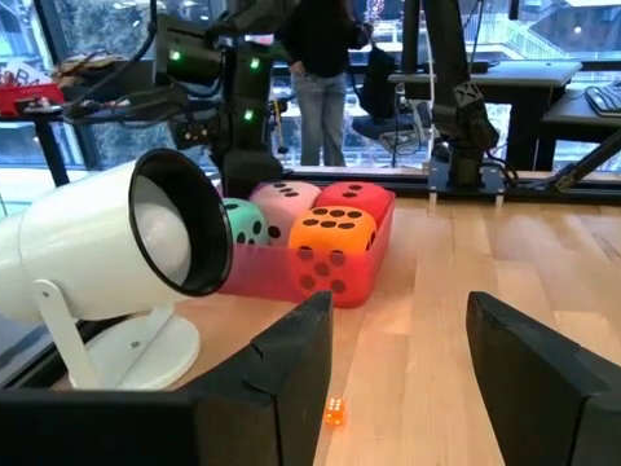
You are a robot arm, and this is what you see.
Must the end effector translate rightward to align with the white lamp @ 115,247?
(A) Yes
(B) No
(B)
so is the orange die @ 337,418 left of the tool tip or what
(A) No
(B) Yes
(B)
What's the approach distance from the fingertips to the orange die @ 337,418?
(A) 4 inches
(B) 14 inches
(C) 6 inches
(D) 9 inches
(C)
